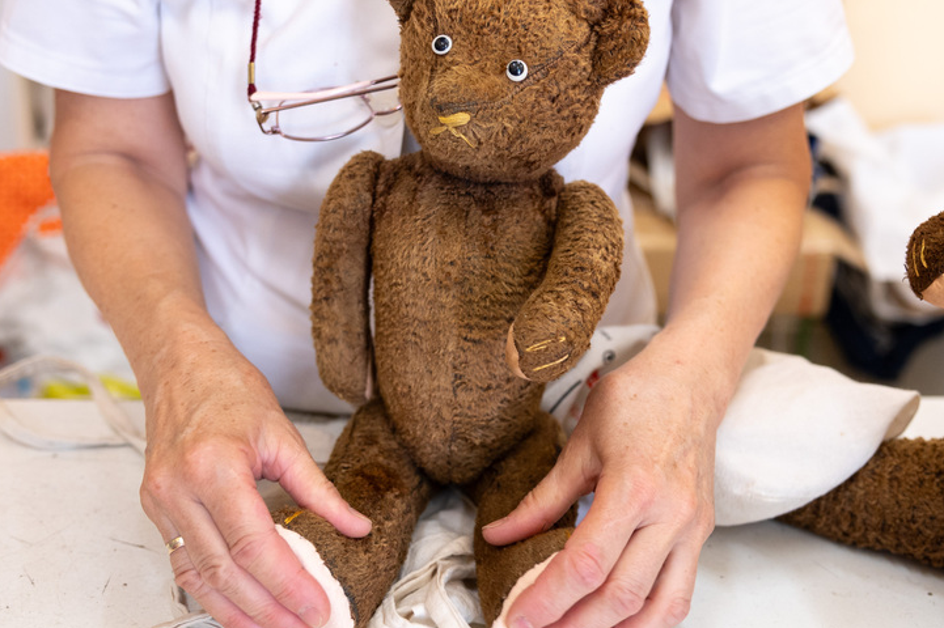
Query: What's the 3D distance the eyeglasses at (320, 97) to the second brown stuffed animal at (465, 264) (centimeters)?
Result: 13.6
